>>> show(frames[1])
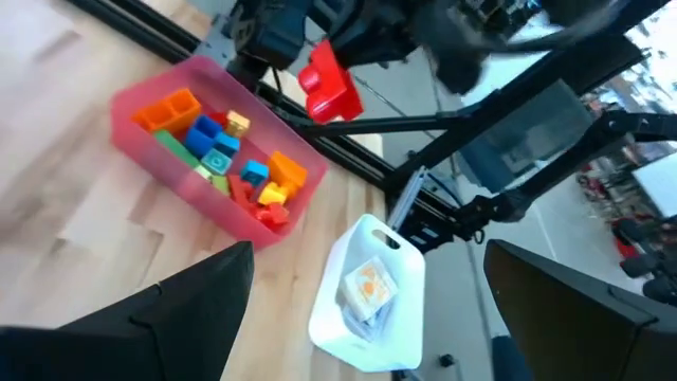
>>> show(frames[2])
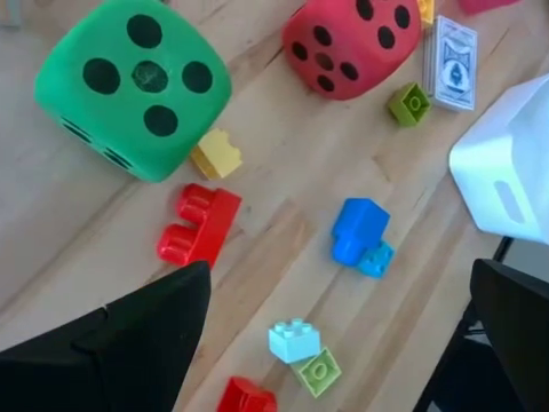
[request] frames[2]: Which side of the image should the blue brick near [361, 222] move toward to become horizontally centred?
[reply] left
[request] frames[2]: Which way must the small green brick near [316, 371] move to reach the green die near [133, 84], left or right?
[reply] left
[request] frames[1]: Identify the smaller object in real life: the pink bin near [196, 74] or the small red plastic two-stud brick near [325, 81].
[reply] the small red plastic two-stud brick
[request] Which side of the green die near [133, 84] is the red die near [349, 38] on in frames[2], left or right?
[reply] right
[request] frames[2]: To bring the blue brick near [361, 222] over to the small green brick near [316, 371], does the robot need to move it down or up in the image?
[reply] down
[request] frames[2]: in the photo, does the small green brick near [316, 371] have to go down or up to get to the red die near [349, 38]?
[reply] up
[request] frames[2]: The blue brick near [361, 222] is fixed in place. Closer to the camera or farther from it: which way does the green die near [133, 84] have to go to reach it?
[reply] farther
